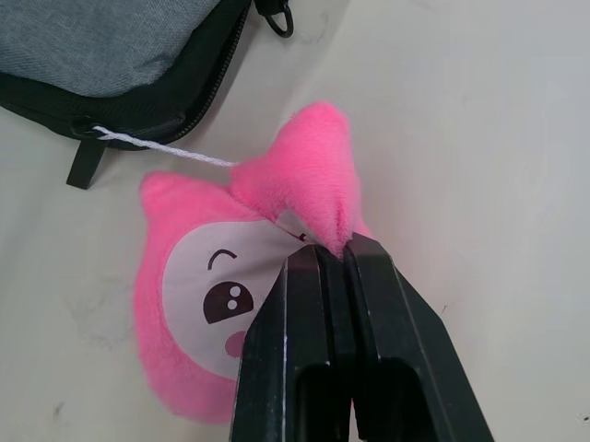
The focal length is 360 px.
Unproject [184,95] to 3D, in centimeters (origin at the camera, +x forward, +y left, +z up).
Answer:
(13.0, 4.0, 4.4)

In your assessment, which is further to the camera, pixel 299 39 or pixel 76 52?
pixel 299 39

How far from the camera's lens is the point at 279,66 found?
16.5 cm

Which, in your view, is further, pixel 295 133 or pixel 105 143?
pixel 105 143

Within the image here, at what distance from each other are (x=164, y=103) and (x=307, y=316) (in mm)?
100

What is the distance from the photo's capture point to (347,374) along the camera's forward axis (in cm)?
6.1

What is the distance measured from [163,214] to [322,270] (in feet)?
0.207

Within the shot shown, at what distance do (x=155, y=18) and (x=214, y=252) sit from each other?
0.085 m

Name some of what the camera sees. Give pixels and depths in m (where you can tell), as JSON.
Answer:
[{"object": "white string", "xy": [166, 149]}, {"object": "pink plush", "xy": [230, 303], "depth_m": 0.102}]

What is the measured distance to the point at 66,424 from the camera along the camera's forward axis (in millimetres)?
138

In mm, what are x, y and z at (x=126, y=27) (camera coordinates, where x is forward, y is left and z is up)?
(124, 58, 66)

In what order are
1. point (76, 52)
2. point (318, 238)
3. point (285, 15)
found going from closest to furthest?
point (318, 238) → point (76, 52) → point (285, 15)

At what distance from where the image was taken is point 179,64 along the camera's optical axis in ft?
0.421

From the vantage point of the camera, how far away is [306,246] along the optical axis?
3.63 inches

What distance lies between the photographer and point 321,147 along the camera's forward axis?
0.095m

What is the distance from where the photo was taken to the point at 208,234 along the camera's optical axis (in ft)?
0.352

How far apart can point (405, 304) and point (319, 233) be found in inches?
1.22

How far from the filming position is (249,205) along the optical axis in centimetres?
11.1
